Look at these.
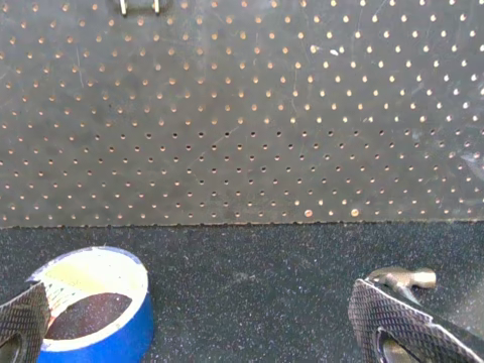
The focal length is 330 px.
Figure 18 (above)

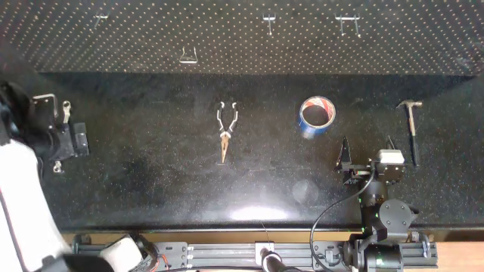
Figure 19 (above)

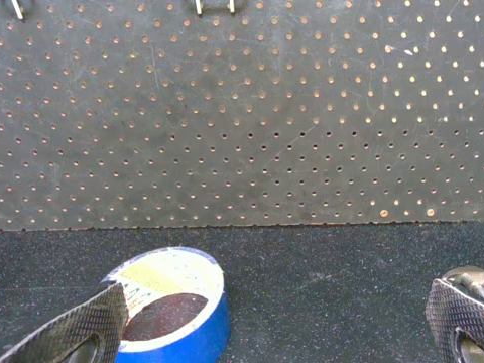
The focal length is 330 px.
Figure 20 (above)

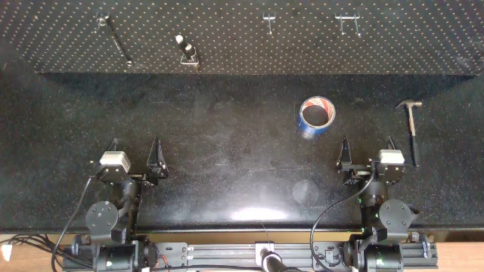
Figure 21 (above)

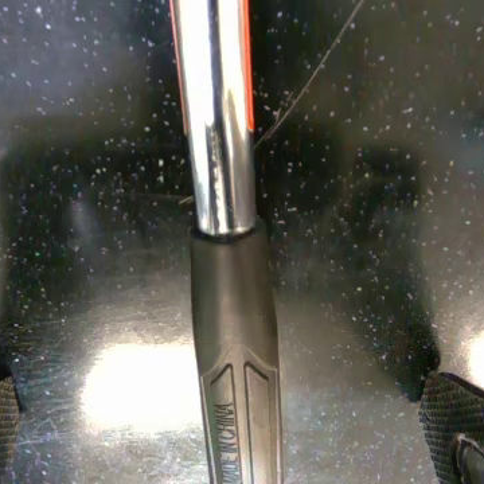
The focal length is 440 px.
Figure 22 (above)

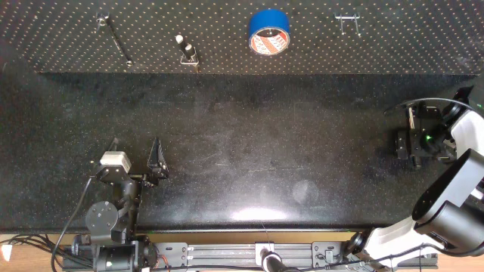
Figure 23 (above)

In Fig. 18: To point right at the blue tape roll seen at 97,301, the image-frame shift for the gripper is down.
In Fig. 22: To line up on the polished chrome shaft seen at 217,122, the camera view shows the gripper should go up.
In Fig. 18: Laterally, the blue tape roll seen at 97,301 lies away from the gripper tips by 89 millimetres left.
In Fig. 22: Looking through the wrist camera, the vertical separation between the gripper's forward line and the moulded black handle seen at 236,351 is 20 millimetres up.
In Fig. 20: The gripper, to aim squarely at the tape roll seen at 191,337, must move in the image down.
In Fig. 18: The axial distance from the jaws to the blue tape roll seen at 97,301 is 123 millimetres.
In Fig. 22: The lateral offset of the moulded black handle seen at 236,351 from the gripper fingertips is 3 millimetres right.
